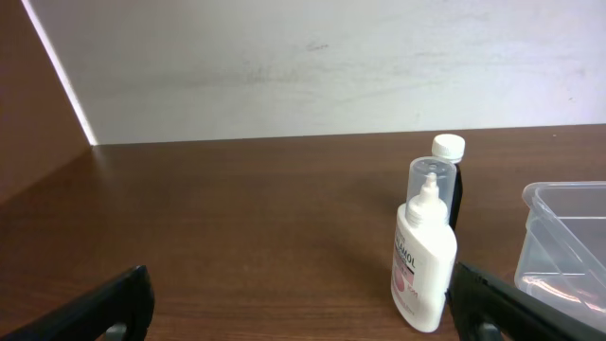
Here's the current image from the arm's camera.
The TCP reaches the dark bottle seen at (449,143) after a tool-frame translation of 14 cm right, 4 cm down and 22 cm forward.
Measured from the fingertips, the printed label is 16 cm away.
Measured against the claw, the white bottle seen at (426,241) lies right.
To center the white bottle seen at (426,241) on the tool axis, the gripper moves 9 cm right and 7 cm down.
